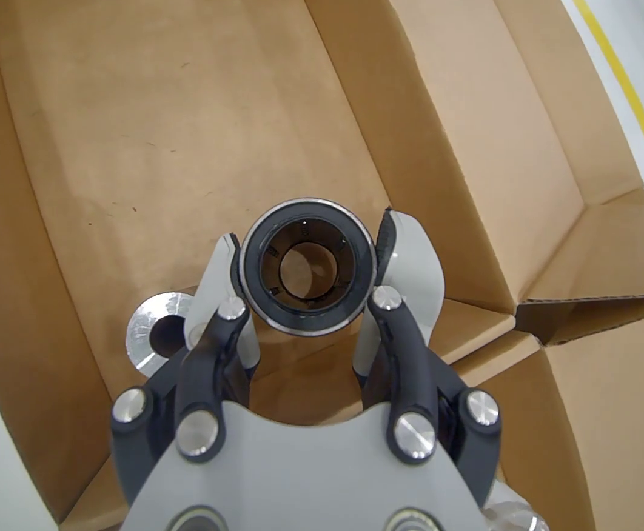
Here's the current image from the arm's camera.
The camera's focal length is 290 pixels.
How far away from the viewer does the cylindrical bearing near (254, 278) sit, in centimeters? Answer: ~10.5 cm
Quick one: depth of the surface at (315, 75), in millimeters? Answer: ~179 mm
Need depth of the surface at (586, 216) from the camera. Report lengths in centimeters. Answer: ~22.3 cm
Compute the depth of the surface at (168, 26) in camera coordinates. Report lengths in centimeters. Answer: ~16.2 cm
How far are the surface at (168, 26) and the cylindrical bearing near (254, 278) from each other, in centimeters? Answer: ~18.3 cm
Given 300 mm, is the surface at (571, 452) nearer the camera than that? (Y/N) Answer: Y
